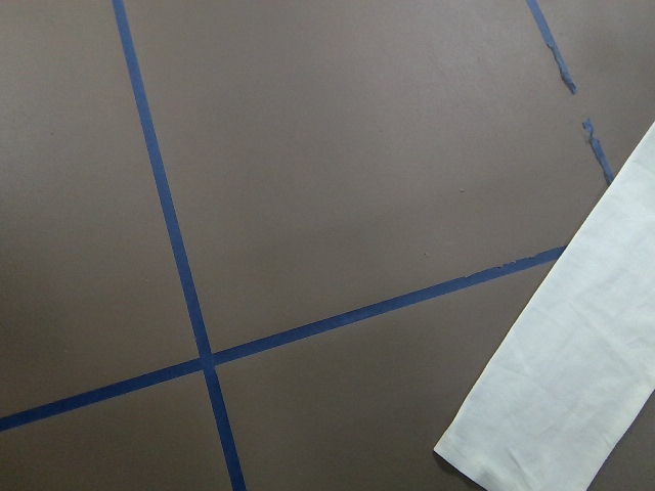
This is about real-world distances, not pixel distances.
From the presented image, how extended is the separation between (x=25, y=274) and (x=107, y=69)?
0.198m

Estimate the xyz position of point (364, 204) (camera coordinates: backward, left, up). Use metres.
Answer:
(-0.428, -0.033, 0.040)

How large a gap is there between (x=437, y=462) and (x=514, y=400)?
0.083 m

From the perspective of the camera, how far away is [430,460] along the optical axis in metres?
0.387

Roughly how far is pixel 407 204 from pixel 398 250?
4.4cm

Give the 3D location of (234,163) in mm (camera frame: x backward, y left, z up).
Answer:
(-427, 84, 76)

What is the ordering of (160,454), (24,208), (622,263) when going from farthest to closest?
(622,263) → (24,208) → (160,454)

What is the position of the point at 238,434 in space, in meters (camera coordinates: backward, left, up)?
(-0.380, 0.071, -0.149)

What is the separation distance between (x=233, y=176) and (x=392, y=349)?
0.673ft

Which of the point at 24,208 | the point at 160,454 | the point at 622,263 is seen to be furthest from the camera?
the point at 622,263

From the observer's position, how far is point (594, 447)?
15.63 inches

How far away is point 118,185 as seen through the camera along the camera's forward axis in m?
0.415

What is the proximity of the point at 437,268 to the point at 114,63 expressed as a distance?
1.146 ft

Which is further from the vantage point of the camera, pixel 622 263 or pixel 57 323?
pixel 622 263

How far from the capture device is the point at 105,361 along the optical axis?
384 millimetres

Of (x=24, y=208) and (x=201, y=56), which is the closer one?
(x=24, y=208)

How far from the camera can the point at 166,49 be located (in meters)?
0.445

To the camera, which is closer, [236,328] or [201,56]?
[236,328]

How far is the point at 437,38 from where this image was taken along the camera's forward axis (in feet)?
1.541

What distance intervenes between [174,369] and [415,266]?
0.220 m

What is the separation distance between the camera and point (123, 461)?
1.212ft

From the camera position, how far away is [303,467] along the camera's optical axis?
37.8cm

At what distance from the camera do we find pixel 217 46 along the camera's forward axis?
450mm
